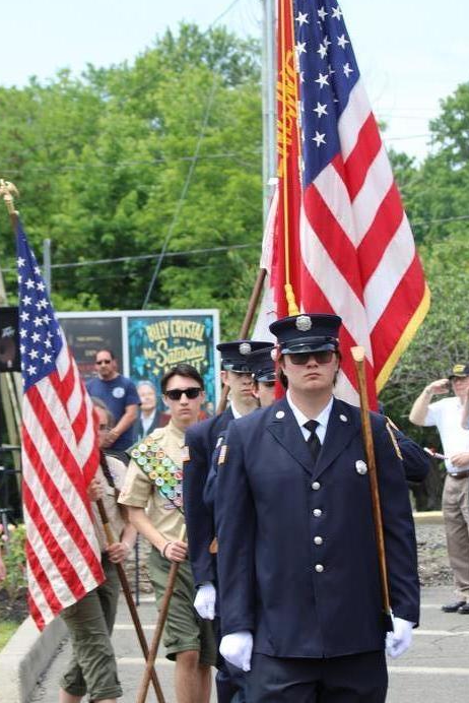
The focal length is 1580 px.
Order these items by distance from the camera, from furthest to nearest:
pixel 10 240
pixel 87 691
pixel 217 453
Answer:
pixel 10 240 > pixel 87 691 > pixel 217 453

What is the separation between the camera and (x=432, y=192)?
60899 millimetres

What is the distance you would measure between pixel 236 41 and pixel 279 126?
6698cm

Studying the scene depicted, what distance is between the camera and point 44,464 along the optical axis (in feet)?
29.3

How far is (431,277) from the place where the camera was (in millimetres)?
36011

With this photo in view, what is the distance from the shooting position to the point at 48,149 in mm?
55201

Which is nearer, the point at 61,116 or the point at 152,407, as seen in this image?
the point at 152,407

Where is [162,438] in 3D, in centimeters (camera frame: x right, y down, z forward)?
(-37, 45, 829)

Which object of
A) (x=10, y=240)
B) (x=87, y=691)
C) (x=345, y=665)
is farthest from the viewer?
(x=10, y=240)

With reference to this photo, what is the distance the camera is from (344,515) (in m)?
5.50

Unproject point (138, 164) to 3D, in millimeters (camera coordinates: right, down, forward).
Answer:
(-3154, -6158, 52075)

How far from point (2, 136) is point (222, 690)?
49.0 metres

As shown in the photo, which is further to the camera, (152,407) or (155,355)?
(155,355)

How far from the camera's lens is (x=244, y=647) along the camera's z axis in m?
5.51

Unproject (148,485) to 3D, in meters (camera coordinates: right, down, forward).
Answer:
(-0.45, 0.69, 8.24)

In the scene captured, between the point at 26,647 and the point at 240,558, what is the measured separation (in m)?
5.60

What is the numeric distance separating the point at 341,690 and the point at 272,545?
1.81 feet

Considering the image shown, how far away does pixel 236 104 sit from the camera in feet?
176

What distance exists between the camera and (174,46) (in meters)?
73.8

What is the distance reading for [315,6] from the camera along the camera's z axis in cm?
766

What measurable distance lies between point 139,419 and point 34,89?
4521 cm

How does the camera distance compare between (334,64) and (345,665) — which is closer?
(345,665)

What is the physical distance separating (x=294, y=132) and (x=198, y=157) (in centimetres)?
4164
